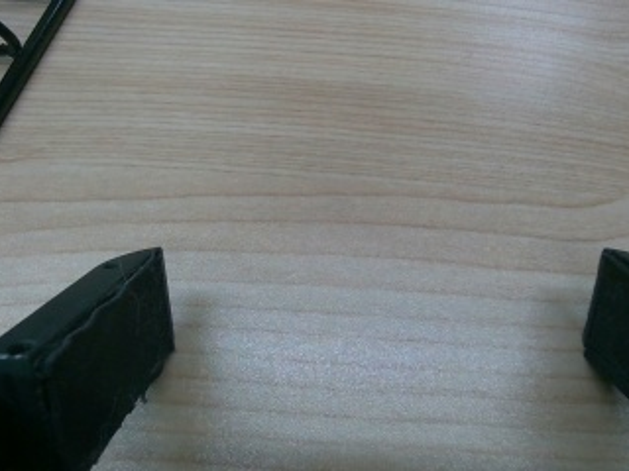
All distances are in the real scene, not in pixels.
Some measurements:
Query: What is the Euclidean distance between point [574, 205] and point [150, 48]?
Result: 14 centimetres
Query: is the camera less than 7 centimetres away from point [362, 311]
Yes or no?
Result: no
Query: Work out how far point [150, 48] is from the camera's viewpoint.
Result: 14 centimetres
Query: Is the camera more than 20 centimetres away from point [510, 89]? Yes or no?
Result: no
